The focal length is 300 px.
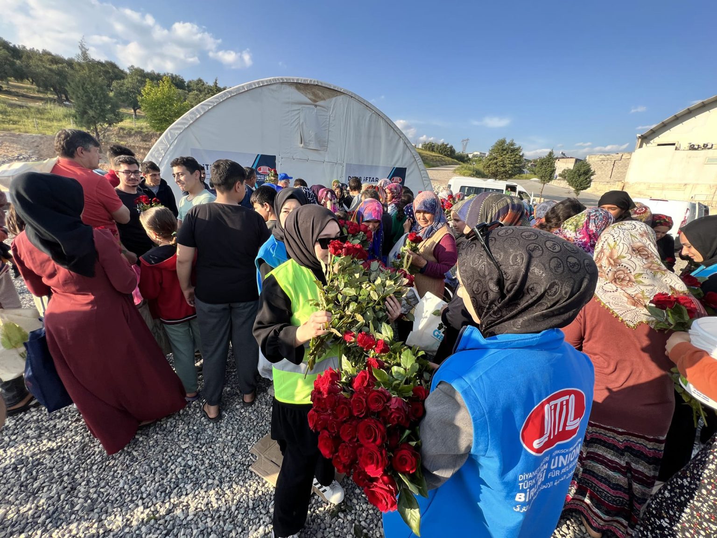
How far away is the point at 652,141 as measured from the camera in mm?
31719

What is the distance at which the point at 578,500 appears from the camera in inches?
92.5

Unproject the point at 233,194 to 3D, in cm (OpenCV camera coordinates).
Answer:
(-124, -75, 296)

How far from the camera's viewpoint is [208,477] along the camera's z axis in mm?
2609

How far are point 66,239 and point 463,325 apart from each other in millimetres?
2888

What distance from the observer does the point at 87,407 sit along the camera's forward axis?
2625 millimetres

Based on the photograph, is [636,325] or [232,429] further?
[232,429]

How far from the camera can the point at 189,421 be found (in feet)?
10.4

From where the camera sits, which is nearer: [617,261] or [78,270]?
[617,261]

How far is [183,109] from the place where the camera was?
1169 inches

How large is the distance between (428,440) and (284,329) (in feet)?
3.12

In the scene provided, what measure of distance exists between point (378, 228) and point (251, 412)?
8.85ft

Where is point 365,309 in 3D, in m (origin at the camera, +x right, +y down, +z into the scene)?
(0.04, 0.23, 1.66)

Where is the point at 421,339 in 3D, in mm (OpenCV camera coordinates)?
(512, 573, 2414)

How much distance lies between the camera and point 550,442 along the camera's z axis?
1113 mm

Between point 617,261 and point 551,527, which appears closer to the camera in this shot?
point 551,527

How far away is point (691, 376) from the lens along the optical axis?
57.4 inches

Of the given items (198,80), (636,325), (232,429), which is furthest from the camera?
(198,80)

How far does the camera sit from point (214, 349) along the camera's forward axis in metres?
3.11

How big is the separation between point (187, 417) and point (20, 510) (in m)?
1.22

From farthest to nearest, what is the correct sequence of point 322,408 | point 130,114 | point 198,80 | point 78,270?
point 198,80, point 130,114, point 78,270, point 322,408

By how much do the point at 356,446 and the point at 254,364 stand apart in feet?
8.56

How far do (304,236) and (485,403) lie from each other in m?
1.31
